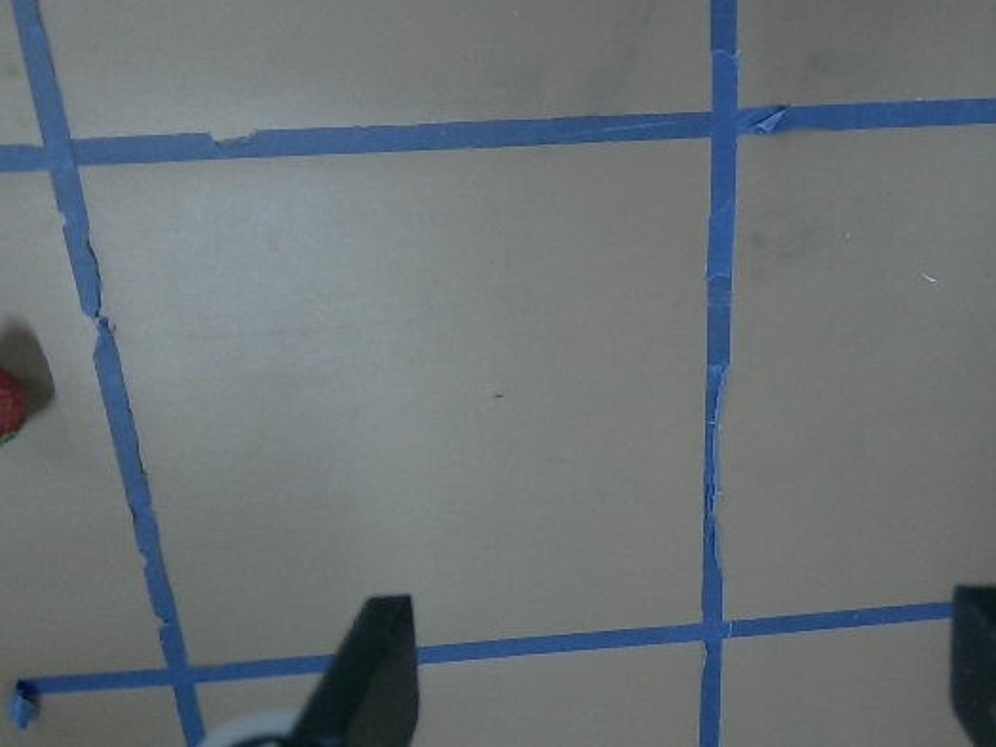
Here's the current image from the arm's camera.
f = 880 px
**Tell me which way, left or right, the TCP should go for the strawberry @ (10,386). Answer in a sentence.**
To grasp the strawberry @ (10,386), the jaws have to slide left.

